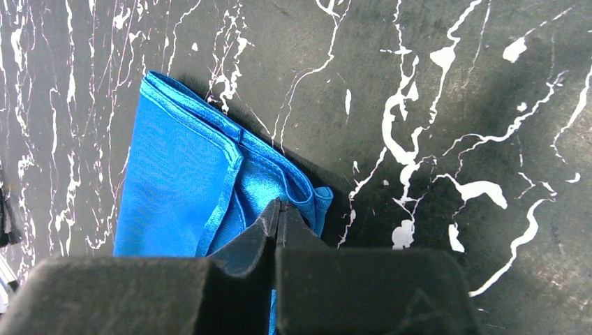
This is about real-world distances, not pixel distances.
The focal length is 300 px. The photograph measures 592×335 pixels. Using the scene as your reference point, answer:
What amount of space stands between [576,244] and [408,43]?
0.088 metres

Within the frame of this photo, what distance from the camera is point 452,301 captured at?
30mm

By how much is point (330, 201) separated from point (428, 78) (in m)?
0.064

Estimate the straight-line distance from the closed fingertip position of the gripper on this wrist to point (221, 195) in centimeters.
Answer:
4.3

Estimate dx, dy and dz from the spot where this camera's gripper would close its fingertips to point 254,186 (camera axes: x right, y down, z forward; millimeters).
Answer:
(-15, -9, 14)

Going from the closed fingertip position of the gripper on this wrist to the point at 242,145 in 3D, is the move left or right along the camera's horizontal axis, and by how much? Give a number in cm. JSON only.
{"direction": "left", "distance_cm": 2.1}

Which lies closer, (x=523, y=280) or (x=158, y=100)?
(x=523, y=280)

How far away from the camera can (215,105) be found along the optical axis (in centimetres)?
17.4

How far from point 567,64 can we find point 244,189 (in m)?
0.141

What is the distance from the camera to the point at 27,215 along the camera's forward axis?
0.390 meters

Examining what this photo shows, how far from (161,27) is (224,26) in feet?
0.183

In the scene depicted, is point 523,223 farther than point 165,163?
No

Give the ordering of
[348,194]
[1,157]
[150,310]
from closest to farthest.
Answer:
[150,310] → [348,194] → [1,157]

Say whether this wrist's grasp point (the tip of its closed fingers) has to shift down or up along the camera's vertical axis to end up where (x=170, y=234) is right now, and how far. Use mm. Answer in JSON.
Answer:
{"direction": "down", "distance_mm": 27}

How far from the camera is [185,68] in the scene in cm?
18.2

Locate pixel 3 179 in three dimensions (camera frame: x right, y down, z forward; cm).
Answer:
(-41.1, 1.2, 42.1)

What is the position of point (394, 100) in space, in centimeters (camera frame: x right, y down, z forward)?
(3.9, -2.8, 12.0)

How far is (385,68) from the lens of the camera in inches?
4.70

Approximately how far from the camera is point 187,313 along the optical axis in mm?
31

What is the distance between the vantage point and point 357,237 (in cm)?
13.8

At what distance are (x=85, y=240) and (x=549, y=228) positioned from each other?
1.193 ft

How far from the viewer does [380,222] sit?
0.131 m

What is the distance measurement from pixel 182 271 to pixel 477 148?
0.108 metres

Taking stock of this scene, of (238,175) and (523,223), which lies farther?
(238,175)

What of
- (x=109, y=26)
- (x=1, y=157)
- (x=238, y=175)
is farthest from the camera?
(x=1, y=157)

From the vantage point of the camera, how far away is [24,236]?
0.412 m

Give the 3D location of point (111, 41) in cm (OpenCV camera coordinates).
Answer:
(-13.7, -9.6, 22.2)
